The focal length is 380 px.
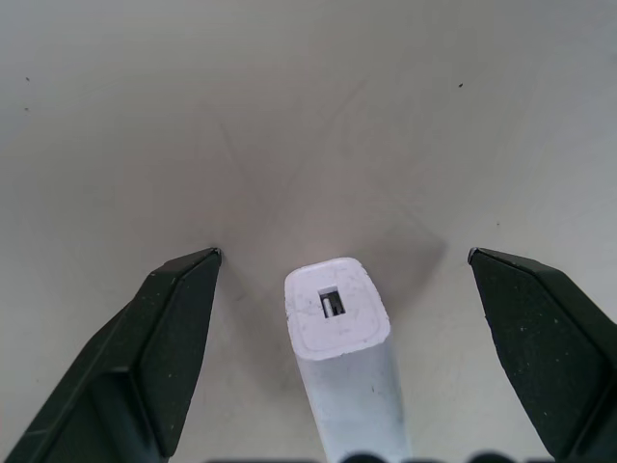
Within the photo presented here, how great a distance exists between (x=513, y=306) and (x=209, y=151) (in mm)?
80

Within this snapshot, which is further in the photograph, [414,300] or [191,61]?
[414,300]

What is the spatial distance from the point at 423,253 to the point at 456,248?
0.035 feet

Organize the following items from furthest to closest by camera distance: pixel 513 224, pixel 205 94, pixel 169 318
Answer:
pixel 513 224 > pixel 205 94 > pixel 169 318

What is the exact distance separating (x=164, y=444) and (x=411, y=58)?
3.97 inches

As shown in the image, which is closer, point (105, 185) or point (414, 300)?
point (105, 185)

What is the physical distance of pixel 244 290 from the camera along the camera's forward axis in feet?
0.37

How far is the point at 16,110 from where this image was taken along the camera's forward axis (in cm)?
8.9

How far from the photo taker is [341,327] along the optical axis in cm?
8.8

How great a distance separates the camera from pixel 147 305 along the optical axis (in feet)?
0.23

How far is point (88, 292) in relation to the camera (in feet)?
0.36

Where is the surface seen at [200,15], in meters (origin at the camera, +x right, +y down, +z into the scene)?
(-0.024, -0.049, 0.085)

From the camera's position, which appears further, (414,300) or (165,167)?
(414,300)

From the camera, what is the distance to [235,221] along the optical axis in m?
0.10

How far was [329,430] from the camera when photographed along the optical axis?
0.09m

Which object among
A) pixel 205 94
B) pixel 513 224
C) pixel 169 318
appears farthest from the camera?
pixel 513 224

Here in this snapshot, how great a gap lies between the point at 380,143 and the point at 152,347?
0.244ft

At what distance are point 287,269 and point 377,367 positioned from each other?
0.04 metres

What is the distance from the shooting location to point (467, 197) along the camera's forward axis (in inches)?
4.44

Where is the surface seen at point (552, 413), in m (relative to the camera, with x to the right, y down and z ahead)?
(0.046, 0.034, 0.070)

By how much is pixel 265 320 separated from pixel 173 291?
50 mm

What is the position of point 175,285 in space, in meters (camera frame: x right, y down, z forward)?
(-0.026, 0.010, 0.074)

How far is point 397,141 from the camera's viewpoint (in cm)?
10.4
